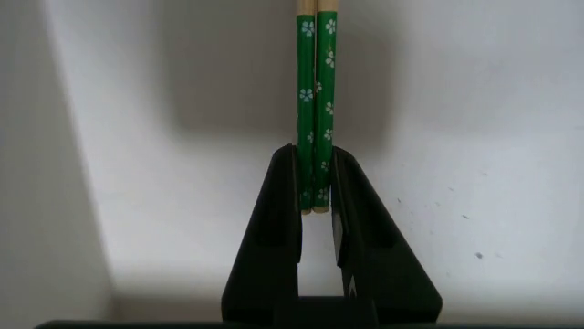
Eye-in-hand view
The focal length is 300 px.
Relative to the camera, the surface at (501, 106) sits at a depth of 0.131 metres.
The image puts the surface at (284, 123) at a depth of 0.142 metres.
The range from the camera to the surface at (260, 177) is 0.155 metres.
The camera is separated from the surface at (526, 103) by 0.129 metres.
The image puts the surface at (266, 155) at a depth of 0.151 metres.
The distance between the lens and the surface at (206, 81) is 0.134 metres.
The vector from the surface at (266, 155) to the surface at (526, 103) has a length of 0.120 metres.
